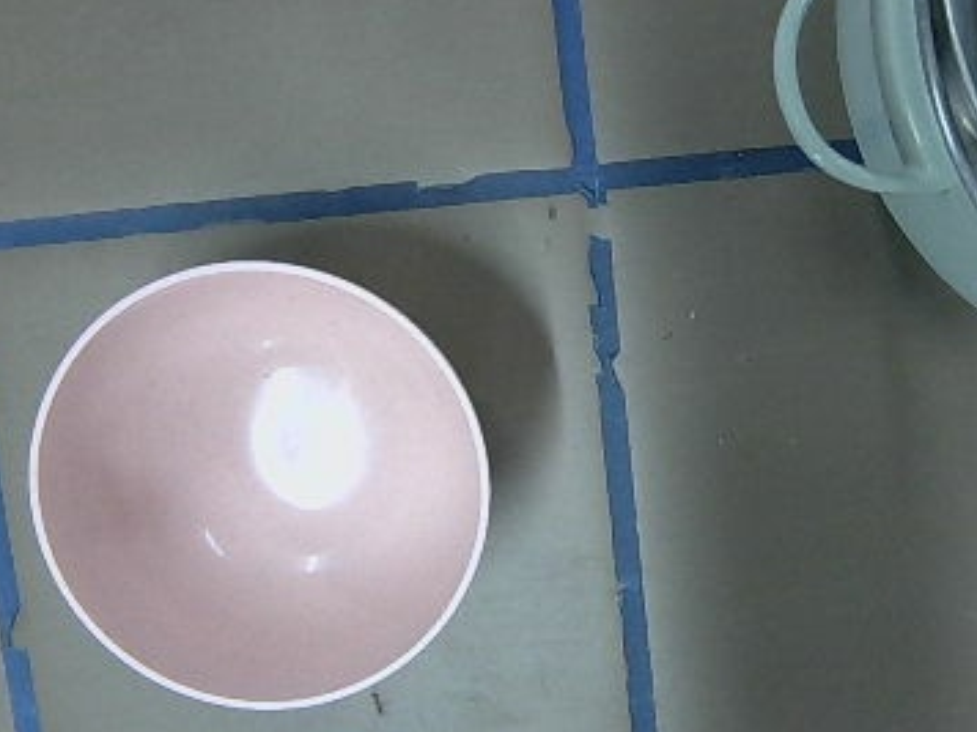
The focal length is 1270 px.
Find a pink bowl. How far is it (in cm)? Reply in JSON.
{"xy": [259, 461], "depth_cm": 46.9}
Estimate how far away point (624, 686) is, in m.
0.490
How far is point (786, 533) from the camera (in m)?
0.481
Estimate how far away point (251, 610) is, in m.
0.457
